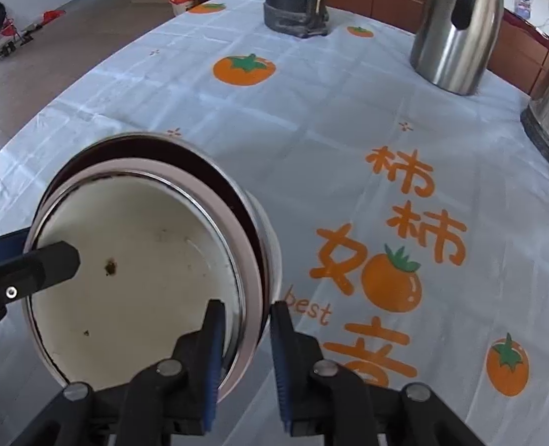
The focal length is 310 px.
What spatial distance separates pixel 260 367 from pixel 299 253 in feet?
0.32

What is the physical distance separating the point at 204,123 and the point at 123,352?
27.1cm

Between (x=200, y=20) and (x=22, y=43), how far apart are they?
15.189ft

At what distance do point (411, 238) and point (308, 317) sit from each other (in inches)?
4.69

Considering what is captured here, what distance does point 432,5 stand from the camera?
334 millimetres

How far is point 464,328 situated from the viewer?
8.48 inches

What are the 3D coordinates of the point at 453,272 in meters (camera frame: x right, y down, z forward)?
(0.164, 0.043, 0.242)

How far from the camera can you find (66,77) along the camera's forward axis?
6.363 feet

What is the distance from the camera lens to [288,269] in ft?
0.79

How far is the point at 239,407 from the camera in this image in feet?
0.60

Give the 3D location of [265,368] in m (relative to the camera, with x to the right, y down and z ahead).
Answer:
(-0.005, 0.103, 0.200)

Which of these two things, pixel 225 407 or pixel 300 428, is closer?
pixel 300 428

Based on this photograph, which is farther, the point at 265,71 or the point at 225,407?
the point at 265,71

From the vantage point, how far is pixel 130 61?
16.93 inches

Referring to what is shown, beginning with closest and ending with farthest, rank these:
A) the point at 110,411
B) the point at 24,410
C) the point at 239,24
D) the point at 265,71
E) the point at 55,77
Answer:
the point at 110,411, the point at 24,410, the point at 265,71, the point at 239,24, the point at 55,77

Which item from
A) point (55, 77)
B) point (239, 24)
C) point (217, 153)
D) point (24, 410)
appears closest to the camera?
point (24, 410)

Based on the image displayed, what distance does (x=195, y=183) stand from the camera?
0.360 feet

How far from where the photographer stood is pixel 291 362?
0.08 meters

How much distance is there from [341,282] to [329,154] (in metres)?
0.14

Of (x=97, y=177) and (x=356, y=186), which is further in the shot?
(x=356, y=186)

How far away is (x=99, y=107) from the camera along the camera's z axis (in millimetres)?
360

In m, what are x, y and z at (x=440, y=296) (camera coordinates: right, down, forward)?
(0.144, 0.061, 0.230)

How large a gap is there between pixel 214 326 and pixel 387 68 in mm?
470
